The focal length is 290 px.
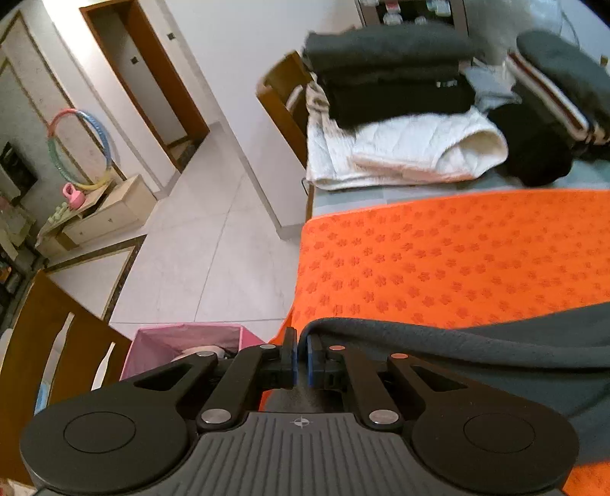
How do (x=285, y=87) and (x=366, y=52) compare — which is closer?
(x=366, y=52)

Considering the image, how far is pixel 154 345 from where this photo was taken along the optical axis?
540 mm

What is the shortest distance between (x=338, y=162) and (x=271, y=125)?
76.1cm

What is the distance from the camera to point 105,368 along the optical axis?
1.526 feet

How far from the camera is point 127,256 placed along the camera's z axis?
202.6cm

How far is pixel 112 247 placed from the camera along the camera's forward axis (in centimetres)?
222.7

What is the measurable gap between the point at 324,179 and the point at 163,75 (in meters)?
3.42

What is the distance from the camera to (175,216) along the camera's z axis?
2.10 meters

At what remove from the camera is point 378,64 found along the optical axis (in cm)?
30.1

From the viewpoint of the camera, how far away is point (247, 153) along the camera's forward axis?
1118 millimetres

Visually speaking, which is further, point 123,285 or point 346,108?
point 123,285

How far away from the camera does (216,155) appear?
2561mm

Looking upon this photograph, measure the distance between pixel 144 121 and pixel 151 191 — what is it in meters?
0.68

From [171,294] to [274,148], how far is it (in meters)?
1.04

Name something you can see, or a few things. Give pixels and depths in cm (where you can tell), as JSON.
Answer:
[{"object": "dark grey fleece garment", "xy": [477, 340]}, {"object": "orange flower-print mat", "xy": [458, 252], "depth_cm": 27.4}]

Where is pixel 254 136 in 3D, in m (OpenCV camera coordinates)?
(-0.184, -0.511, 1.046)

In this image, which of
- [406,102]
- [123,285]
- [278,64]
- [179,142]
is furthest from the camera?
[179,142]

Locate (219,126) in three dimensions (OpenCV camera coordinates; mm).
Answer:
(-1003, -1707, 3118)
